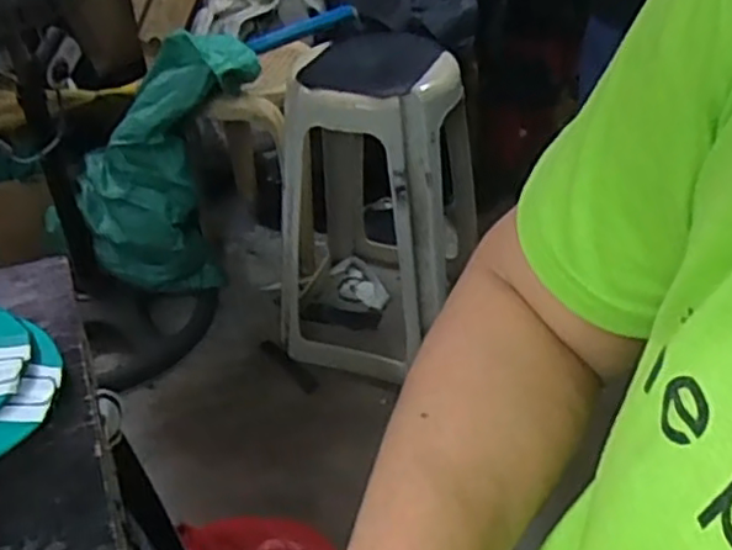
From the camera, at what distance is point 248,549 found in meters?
0.948

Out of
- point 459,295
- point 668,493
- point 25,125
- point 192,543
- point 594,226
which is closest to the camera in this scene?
point 668,493

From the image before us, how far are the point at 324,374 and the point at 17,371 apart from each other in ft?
3.375

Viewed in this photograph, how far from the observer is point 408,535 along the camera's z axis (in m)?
0.273

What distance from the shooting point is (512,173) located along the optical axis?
192.5cm

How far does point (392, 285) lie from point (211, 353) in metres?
0.414

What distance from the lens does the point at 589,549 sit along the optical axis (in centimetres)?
24.6

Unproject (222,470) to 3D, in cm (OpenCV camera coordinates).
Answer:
(-23.7, 32.3, 126.5)

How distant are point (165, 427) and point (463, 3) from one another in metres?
1.016

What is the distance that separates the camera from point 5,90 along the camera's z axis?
1.607 metres

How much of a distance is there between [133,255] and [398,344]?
0.555 metres

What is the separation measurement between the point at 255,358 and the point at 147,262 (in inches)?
11.69

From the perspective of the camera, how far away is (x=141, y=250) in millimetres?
1505

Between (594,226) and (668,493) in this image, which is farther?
(594,226)

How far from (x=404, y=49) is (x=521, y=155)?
28.97 inches

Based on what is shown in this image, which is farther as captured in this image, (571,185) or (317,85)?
(317,85)

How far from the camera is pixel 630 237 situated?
278 millimetres

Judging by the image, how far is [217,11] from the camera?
70.99 inches

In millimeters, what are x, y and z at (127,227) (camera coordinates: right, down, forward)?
(-454, -90, 1458)

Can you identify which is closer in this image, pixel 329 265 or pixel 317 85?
pixel 317 85

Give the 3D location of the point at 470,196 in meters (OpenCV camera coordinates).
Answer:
(0.207, -0.156, 1.524)

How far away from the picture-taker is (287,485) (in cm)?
122.1

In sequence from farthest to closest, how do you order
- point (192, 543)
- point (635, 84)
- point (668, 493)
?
point (192, 543) > point (635, 84) > point (668, 493)
